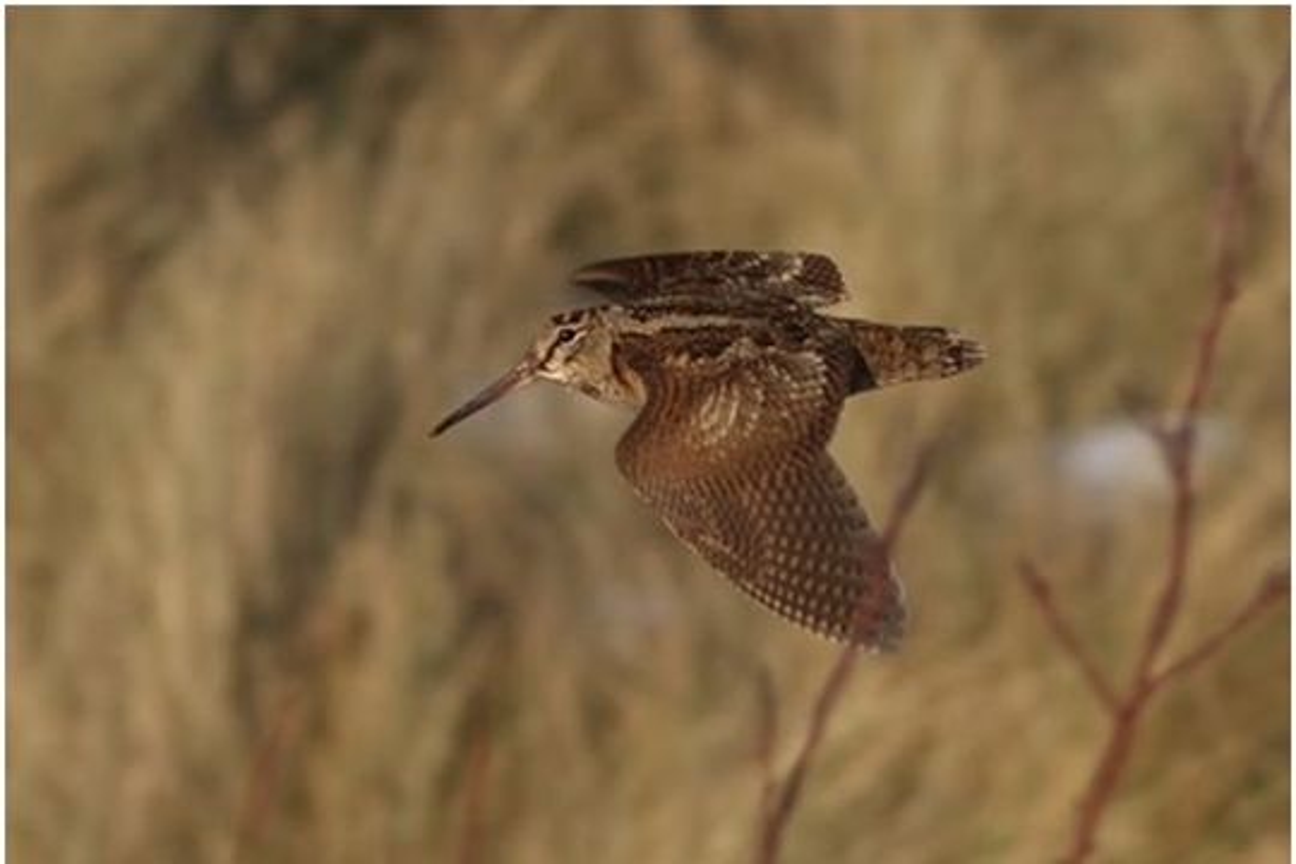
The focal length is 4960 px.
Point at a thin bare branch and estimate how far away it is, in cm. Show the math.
Pixel: (1066, 634)
Opposite edges: (1021, 562), (1114, 711)
Apparent size = √((1114 - 1021)² + (711 - 562)²) = 176 px
Real size ≈ 11.0 cm
Depth = focal length · real size / apparent size = 4960 · 11.0 / 176 = 310.0 cm
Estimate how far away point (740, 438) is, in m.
3.159
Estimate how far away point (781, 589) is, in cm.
311.0
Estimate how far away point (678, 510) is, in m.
3.194
